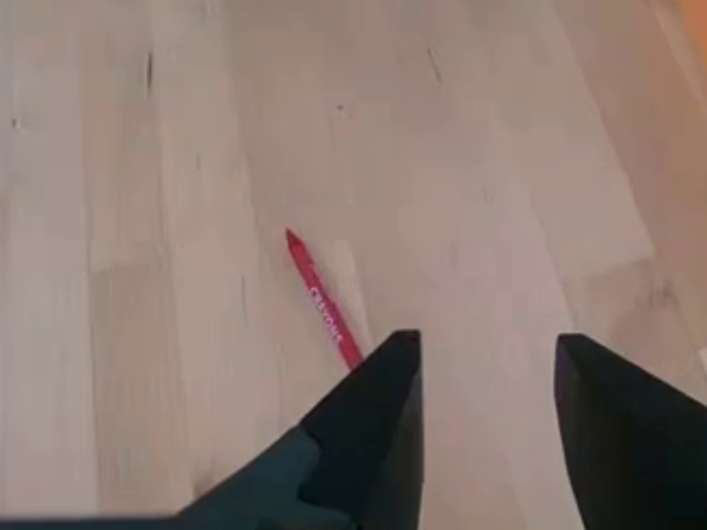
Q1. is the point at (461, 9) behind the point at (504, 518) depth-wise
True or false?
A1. True

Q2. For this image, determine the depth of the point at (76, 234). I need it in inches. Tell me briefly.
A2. Roughly 15.8 inches from the viewpoint.

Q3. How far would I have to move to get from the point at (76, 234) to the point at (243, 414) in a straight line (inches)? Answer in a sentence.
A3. I get 5.7 inches.

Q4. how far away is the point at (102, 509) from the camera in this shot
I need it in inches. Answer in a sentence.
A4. It's roughly 13.4 inches from the lens.

